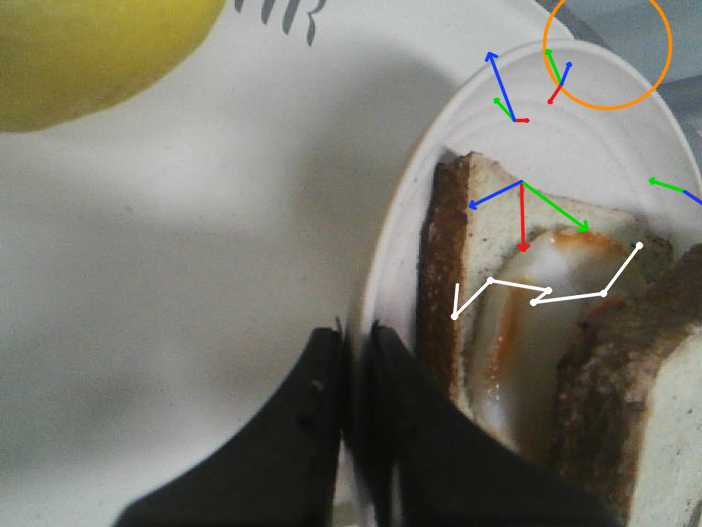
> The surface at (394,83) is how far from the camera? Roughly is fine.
25 centimetres
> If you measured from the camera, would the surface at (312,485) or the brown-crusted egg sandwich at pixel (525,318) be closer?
the surface at (312,485)
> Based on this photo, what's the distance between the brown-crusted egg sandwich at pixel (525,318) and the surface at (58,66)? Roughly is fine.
14 centimetres
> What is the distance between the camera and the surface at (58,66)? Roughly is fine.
11 centimetres
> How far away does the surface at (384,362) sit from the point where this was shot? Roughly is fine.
10 centimetres
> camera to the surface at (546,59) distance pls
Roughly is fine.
17 centimetres
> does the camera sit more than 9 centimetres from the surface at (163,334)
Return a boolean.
true
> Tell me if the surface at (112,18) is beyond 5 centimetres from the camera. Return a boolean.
true
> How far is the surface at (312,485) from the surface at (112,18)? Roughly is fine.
10 centimetres
